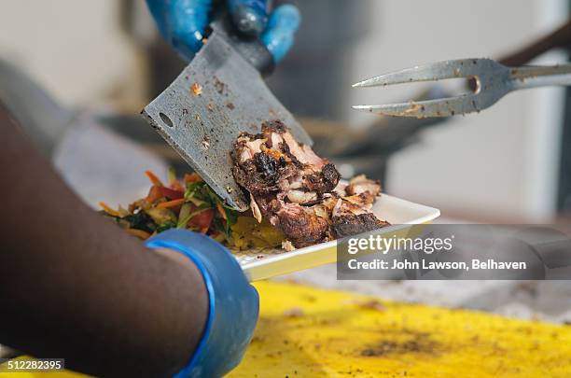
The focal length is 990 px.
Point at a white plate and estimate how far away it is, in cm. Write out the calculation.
Pixel: (329, 249)
Endpoints: (245, 273), (434, 208)
Apparent span = √((434 - 245)² + (273 - 208)²) = 200 px
True span ≈ 15.5 cm
Distance from the camera = focal length · true span / apparent span = 990 · 15.5 / 200 = 76.7 cm
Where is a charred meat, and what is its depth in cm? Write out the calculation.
Pixel: (300, 188)
Endpoints: (235, 147), (373, 229)
Apparent span = √((373 - 235)² + (229 - 147)²) = 161 px
True span ≈ 13.4 cm
Distance from the camera = focal length · true span / apparent span = 990 · 13.4 / 161 = 82.4 cm
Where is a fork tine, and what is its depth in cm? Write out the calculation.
Pixel: (427, 73)
Endpoints: (353, 84), (488, 63)
Apparent span = √((488 - 353)² + (84 - 63)²) = 137 px
True span ≈ 11.3 cm
Distance from the camera = focal length · true span / apparent span = 990 · 11.3 / 137 = 81.7 cm
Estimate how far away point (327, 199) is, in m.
0.841
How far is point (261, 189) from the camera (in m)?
0.822
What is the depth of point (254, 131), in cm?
87.1
